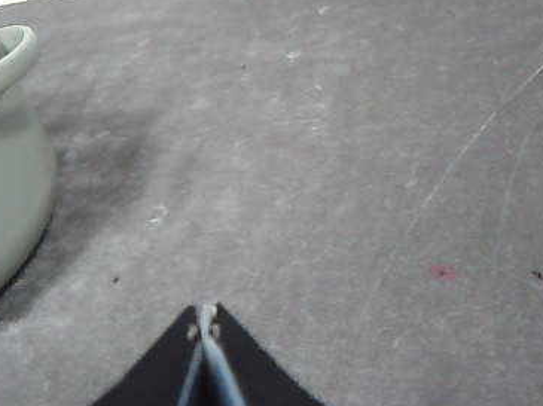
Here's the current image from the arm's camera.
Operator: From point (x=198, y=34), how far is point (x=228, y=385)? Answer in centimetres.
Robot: 53.3
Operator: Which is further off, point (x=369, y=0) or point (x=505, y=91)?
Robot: point (x=369, y=0)
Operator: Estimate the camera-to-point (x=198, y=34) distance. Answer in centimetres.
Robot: 59.5
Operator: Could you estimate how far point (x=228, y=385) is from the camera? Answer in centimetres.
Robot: 9.6
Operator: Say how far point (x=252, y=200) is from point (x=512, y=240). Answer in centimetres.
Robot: 13.3
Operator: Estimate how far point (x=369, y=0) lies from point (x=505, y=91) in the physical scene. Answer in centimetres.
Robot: 19.9
